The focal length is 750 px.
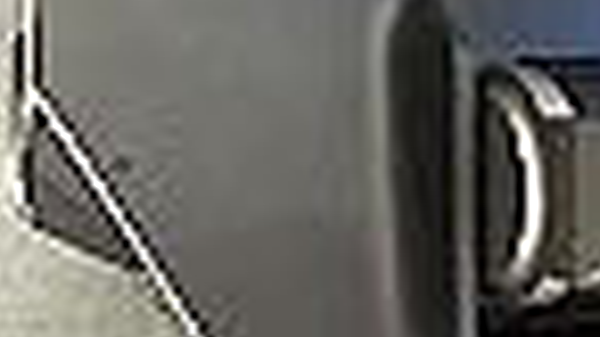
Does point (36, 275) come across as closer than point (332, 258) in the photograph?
No

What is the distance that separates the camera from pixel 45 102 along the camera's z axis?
39.1 cm

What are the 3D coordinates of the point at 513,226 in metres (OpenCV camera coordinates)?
(0.104, 0.028, 0.362)

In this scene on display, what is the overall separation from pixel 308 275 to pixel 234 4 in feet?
0.501

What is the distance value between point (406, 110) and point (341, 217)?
2.69 inches

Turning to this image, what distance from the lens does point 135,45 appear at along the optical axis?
40.0 cm

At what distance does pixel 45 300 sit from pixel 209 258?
37.6 centimetres

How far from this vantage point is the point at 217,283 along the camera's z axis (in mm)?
398

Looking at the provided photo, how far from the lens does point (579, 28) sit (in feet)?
1.602

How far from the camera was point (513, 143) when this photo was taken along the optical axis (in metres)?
0.359

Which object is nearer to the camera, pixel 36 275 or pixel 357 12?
pixel 357 12

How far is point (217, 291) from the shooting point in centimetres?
39.8

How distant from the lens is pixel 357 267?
0.406 metres

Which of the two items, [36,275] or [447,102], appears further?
[36,275]

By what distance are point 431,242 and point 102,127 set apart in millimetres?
183

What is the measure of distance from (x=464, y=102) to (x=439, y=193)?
50 mm

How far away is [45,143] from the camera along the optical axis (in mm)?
401

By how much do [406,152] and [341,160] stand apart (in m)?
0.036

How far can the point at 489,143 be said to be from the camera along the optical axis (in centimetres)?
37.5

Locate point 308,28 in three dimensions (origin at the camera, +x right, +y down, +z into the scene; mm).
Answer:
(5, -78, 412)

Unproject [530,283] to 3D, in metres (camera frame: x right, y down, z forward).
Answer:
(0.111, 0.055, 0.360)
